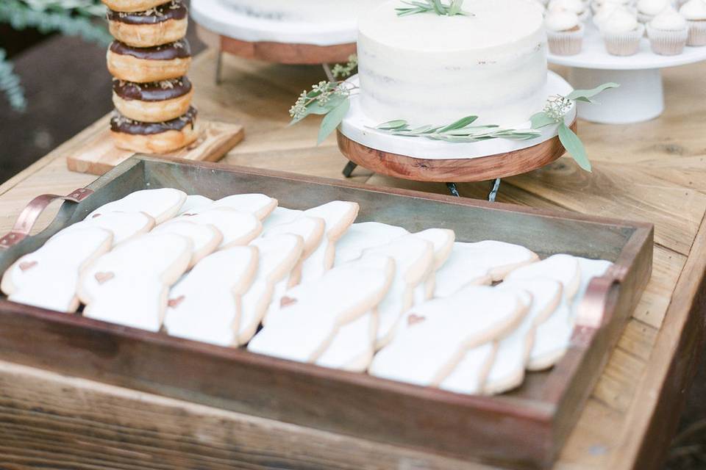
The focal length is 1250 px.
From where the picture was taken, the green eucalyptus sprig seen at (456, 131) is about 134 cm away.
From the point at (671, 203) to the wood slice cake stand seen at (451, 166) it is 28 cm.
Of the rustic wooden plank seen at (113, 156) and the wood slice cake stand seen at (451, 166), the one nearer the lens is the wood slice cake stand.
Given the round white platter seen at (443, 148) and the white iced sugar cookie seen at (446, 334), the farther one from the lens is the round white platter.
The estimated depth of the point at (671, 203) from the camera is 145 cm.
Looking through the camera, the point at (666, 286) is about 128 cm away.
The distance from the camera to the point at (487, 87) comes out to 133 cm.
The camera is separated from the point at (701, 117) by 165 cm.
